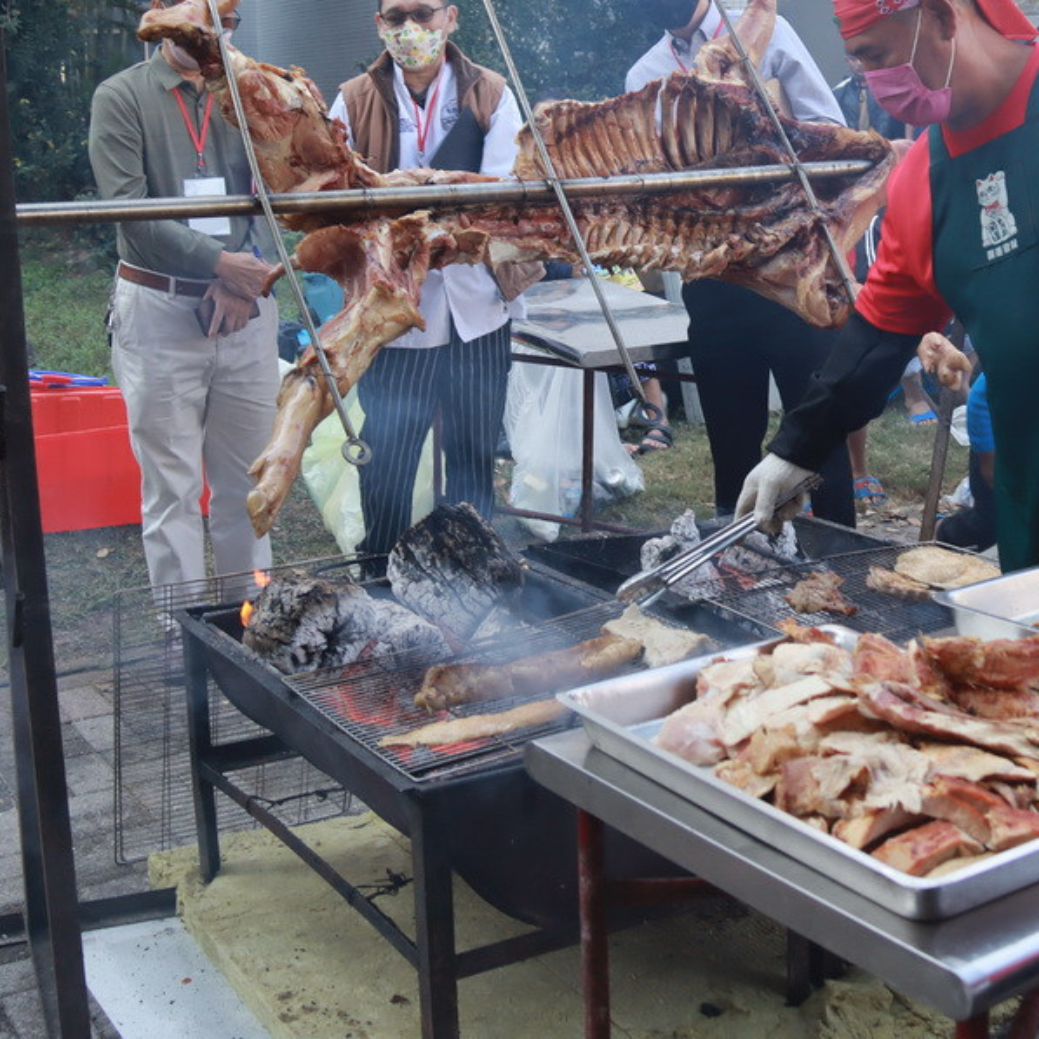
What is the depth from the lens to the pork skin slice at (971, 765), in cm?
180.6
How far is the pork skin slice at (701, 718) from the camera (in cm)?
199.8
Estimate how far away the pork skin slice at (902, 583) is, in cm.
329.3
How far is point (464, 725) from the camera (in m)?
2.70
